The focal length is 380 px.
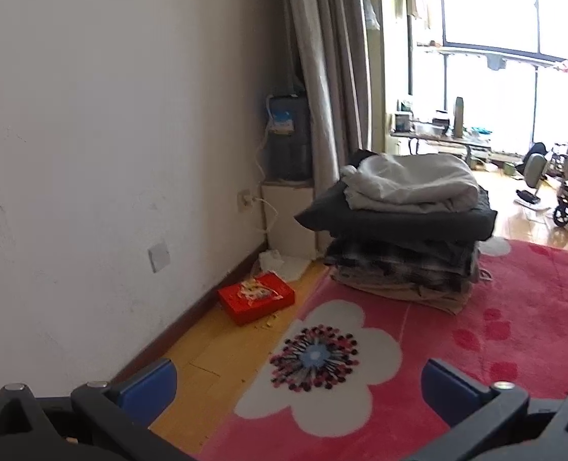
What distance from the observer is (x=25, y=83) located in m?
0.71

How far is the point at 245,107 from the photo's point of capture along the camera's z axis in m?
1.53

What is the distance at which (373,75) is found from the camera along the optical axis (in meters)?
1.87

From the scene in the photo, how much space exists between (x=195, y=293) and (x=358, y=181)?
99.7cm

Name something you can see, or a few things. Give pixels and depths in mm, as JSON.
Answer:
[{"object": "red box", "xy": [255, 303], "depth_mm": 1402}, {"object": "white wall", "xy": [68, 155], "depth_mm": 872}]

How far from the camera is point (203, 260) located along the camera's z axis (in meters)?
1.44

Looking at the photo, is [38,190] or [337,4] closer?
[38,190]

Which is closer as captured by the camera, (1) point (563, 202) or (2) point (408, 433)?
(2) point (408, 433)

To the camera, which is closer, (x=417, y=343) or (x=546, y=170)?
(x=417, y=343)

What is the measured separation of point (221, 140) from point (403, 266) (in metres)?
1.05

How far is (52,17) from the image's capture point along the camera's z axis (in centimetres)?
71.8

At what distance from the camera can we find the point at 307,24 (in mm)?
1410

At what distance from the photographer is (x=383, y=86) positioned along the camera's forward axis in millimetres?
1891

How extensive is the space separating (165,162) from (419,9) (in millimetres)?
2056

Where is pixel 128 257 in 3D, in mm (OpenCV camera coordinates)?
(-486, 76, 1110)

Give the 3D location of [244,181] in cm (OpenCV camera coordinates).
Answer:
(-16.7, -21.2, 160.8)

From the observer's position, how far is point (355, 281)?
0.64 metres

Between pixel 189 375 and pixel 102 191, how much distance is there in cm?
65.0
